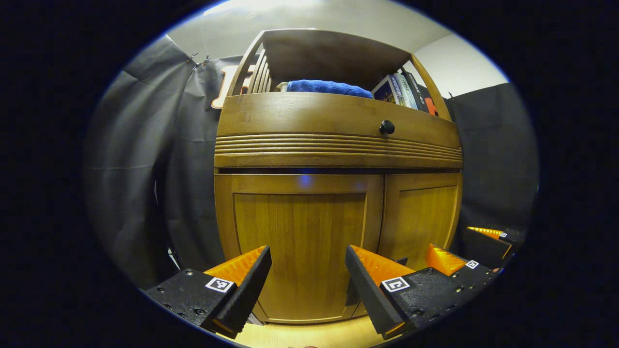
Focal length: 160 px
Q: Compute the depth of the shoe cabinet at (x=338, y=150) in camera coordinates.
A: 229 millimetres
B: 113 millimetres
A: A
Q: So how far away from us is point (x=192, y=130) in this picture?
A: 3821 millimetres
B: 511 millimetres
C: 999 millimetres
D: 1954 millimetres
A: B
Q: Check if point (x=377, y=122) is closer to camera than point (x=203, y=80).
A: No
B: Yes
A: B
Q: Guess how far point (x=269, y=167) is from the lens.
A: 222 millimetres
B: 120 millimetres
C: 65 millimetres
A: A
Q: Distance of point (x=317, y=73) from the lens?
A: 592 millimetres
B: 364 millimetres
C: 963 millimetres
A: A
